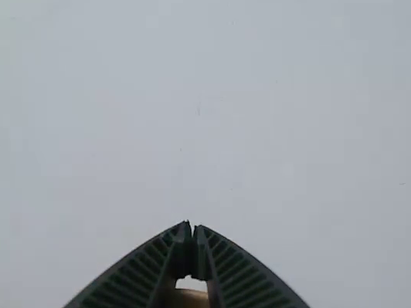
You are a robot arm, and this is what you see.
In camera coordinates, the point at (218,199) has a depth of 30.0 cm.
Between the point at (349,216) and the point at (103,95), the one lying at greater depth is the point at (103,95).
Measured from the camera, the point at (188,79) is 30.8 cm away.
